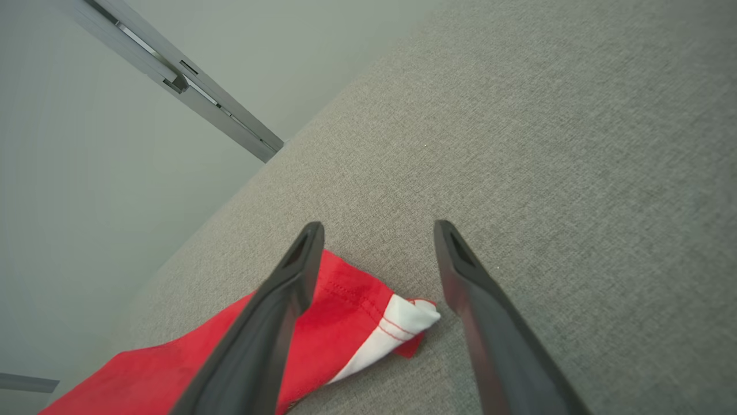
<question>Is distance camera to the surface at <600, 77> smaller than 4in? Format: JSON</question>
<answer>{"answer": false}</answer>
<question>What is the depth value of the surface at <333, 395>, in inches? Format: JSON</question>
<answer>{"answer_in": 6.0}</answer>
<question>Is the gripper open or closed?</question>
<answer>The gripper is open, with a clear gap between its two fingers.</answer>
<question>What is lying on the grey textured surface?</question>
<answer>A red piece of fabric with a white part is lying on the grey surface.</answer>
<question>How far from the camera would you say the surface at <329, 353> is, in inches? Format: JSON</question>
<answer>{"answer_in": 6.1}</answer>
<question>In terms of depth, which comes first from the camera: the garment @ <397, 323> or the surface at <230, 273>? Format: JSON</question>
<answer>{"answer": "garment @ <397, 323>"}</answer>
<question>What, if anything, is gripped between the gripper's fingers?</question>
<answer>Nothing is gripped between the fingers.</answer>
